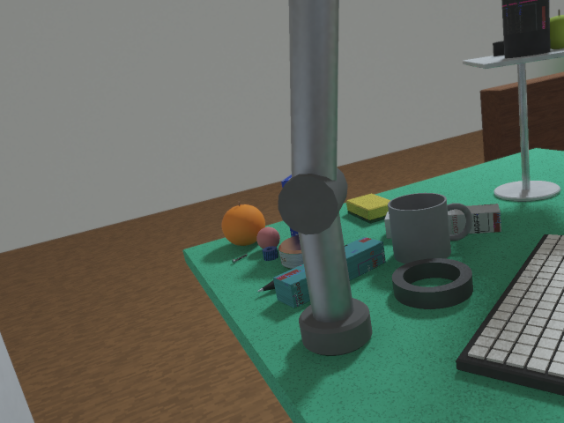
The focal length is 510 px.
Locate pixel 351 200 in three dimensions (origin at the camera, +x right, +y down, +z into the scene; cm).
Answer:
(14.6, -2.3, 106.2)

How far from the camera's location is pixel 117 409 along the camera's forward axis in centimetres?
215.1

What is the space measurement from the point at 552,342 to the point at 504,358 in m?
0.056

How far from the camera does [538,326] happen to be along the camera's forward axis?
0.527 meters

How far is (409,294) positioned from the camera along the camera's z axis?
645mm

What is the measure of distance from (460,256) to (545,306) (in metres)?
0.212

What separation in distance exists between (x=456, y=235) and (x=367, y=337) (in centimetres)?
28.6

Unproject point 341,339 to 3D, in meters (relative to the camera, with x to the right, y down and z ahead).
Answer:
(0.067, 0.143, 0.566)

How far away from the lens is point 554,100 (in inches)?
79.09

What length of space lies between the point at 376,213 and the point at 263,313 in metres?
0.373

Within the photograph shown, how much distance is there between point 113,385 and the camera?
7.647 feet

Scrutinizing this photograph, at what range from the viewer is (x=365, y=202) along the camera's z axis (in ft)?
3.385

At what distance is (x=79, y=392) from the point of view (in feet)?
7.641

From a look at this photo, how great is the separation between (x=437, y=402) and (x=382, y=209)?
55.4cm

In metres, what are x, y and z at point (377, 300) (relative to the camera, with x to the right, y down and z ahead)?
(0.129, 0.121, 0.682)

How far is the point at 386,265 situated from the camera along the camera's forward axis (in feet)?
2.580

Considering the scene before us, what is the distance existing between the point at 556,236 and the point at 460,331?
275 millimetres

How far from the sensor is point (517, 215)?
888mm
